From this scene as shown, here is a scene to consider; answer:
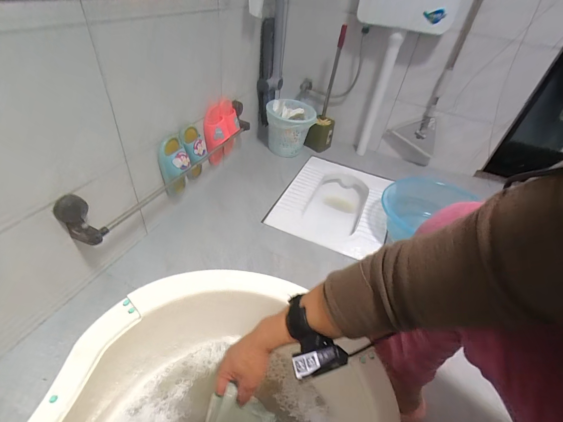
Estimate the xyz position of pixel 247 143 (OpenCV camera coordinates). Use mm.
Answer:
(-152, -305, 1285)

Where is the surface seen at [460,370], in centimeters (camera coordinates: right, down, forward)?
(41.4, 37.0, 66.0)

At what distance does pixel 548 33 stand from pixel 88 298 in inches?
66.89

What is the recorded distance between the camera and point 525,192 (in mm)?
224

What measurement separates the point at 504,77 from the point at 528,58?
0.291 ft

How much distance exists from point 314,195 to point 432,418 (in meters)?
0.841

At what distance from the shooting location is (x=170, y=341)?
0.571 m

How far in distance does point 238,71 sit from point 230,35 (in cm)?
15.4

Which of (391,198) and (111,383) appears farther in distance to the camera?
(391,198)

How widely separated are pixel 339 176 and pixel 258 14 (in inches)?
29.73

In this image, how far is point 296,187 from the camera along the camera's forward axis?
1.238 m

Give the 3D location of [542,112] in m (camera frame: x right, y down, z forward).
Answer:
(1.201, -0.451, 1.312)

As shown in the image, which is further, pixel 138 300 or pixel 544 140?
pixel 544 140

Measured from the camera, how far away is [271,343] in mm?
411

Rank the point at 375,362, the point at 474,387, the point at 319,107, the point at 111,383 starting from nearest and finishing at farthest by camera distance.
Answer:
the point at 375,362 < the point at 111,383 < the point at 474,387 < the point at 319,107

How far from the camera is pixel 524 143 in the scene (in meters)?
1.402

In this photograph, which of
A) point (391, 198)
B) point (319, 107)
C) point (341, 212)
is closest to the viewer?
point (391, 198)

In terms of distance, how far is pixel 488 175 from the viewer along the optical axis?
4.572 ft

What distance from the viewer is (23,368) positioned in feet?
1.948

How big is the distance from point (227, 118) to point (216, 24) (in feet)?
0.995

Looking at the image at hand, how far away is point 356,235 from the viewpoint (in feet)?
3.422

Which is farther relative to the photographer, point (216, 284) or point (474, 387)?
point (474, 387)

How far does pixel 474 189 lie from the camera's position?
4.669 ft
